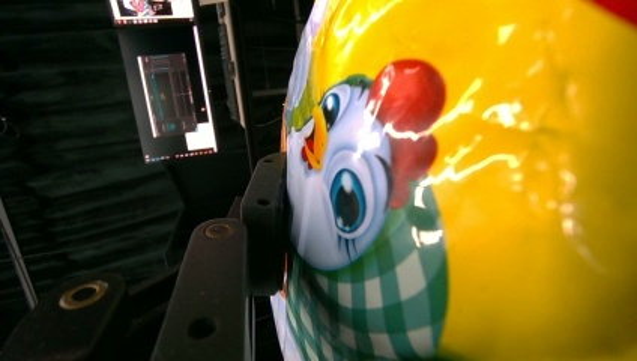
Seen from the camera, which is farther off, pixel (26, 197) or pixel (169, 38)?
pixel (26, 197)
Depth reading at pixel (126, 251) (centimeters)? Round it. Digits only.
232
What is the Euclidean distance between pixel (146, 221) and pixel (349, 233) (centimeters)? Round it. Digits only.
259
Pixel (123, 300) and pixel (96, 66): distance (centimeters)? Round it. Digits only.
258
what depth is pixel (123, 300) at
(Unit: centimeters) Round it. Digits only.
6
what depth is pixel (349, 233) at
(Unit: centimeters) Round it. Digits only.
7
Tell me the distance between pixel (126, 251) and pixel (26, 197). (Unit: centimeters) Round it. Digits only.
69
